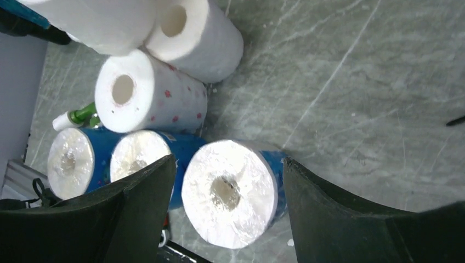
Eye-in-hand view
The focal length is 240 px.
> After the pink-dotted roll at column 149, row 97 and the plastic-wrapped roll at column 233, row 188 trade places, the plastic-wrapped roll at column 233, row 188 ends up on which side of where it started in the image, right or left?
Left
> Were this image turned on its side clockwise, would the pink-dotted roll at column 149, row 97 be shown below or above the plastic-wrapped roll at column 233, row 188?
Above
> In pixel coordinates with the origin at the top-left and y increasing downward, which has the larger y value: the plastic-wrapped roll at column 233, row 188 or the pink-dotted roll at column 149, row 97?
The plastic-wrapped roll
